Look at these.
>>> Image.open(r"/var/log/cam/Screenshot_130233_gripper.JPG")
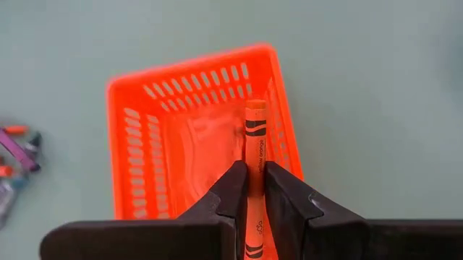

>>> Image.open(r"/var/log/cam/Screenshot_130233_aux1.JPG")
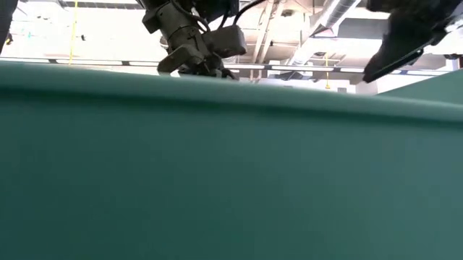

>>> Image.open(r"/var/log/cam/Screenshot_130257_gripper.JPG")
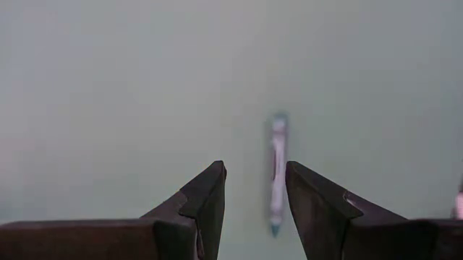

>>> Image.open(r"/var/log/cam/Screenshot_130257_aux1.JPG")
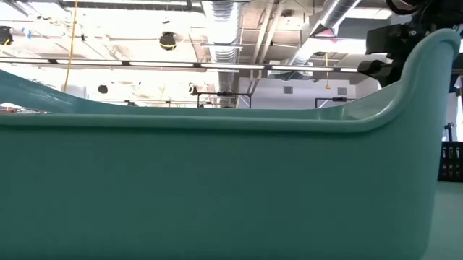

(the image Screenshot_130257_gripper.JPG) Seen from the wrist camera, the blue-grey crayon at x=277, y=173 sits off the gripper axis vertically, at 3.8 centimetres down.
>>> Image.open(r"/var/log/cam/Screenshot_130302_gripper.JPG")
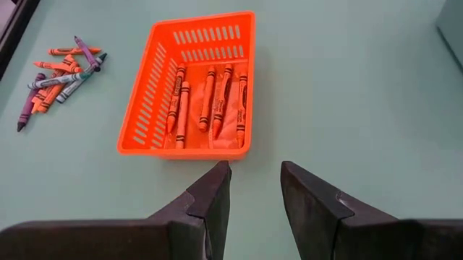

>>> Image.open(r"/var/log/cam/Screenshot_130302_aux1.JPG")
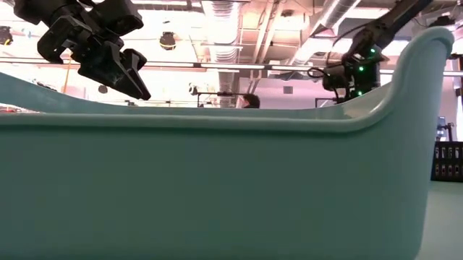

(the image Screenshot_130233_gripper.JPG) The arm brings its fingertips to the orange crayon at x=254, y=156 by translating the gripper 0.1 centimetres left, 1.3 centimetres up and 0.8 centimetres back.
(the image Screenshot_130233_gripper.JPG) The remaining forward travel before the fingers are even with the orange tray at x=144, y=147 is 6.4 centimetres.
